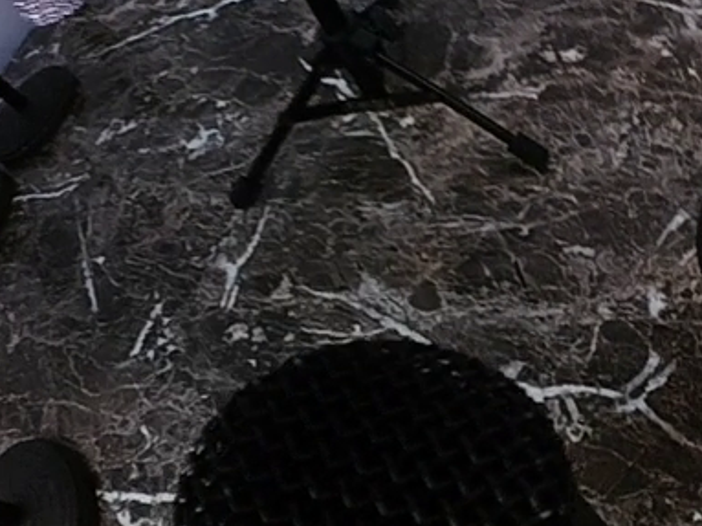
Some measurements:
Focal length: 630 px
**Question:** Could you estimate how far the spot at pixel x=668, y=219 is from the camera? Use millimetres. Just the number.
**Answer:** 282

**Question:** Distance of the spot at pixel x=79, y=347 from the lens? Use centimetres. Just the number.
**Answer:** 40.1

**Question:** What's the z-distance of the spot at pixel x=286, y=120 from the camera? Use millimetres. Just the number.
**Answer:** 354

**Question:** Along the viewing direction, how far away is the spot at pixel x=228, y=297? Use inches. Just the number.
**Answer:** 14.5

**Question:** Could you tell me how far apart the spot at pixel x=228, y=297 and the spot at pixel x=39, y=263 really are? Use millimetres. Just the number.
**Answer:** 198

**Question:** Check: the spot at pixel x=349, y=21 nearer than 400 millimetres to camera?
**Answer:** yes

